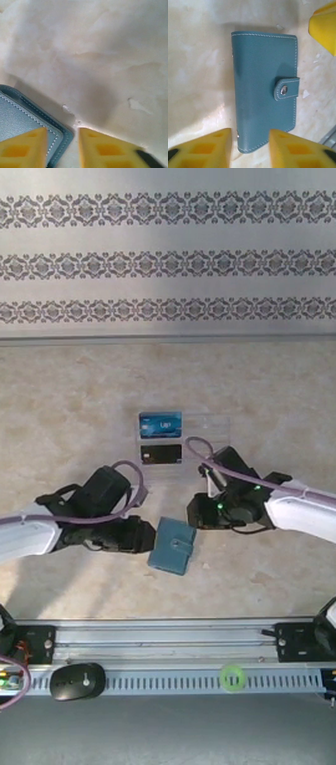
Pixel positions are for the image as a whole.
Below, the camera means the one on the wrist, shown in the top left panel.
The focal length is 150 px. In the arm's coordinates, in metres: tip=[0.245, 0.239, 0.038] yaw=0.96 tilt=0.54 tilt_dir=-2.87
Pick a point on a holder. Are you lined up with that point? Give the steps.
Holder: pixel (9, 118)
Going straight down, the gripper lands at: (77, 119)
Error right in the picture ≈ -0.053 m
Error up in the picture ≈ -0.001 m
Picture right, in the arm's axes = (cos(yaw), sin(yaw)) = (cos(0.96), sin(0.96)) = (0.574, 0.819)
Picture up, in the arm's axes = (-sin(yaw), cos(yaw)) = (-0.819, 0.574)
Move = error right × picture right + error up × picture up = -0.053 × (0.574, 0.819) + (-0.001) × (-0.819, 0.574) = (-0.030, -0.044) m
Goal = tip + move = (0.245, 0.239) + (-0.030, -0.044) = (0.215, 0.195) m
Distance to move = √((-0.030)² + (-0.044)²) = 0.053 m
Lined up (within 0.02 m)? 0.053 ≥ 0.02, so no
